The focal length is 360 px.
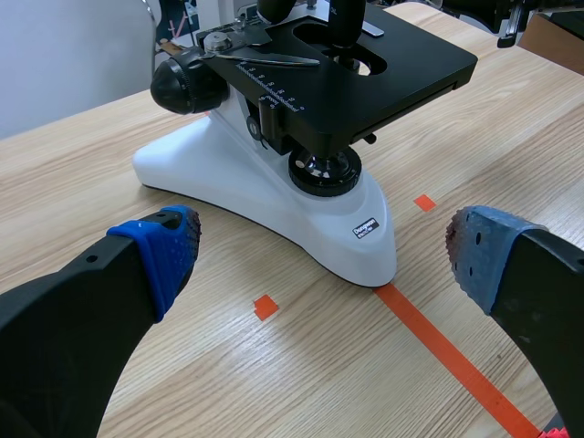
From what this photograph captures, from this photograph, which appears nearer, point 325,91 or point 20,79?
point 325,91

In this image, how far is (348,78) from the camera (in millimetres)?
247

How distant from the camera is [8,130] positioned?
0.903 meters

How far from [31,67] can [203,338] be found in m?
1.012

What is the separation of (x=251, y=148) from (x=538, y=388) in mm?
329

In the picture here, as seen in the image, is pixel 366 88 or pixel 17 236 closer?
pixel 366 88

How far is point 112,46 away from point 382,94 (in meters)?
1.245

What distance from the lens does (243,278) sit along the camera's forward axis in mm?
344

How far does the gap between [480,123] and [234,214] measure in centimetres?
37.3

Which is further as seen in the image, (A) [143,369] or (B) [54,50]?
(B) [54,50]

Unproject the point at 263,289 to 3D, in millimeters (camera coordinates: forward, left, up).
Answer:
(337, 30, -60)

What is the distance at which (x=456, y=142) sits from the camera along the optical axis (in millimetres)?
479

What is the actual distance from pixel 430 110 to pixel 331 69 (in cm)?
32.5

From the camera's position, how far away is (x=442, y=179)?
435 millimetres

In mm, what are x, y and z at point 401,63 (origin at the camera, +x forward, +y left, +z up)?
(259, -77, 118)

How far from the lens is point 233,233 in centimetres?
37.6

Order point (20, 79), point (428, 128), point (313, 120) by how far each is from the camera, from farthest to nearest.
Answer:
point (20, 79), point (428, 128), point (313, 120)

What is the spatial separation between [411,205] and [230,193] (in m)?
0.202

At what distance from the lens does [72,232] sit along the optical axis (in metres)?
0.373

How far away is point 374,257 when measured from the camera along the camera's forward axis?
0.320 metres

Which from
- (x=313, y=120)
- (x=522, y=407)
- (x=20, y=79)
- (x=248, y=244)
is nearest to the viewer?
(x=313, y=120)

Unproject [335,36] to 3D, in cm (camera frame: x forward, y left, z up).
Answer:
(27.4, -3.1, 14.6)

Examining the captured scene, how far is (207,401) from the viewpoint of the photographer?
0.908 ft
